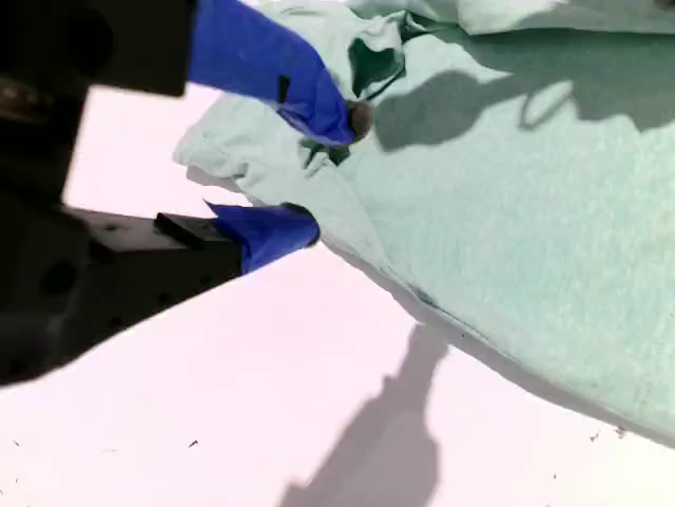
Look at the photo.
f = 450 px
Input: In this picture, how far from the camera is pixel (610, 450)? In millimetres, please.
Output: 133 mm
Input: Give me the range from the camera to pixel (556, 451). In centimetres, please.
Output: 13.9 cm
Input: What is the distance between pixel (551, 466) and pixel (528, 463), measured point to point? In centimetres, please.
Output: 0.6 cm
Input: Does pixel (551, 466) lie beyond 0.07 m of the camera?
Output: yes
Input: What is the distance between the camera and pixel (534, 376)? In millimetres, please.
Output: 150 mm
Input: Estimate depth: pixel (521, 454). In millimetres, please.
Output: 144 mm
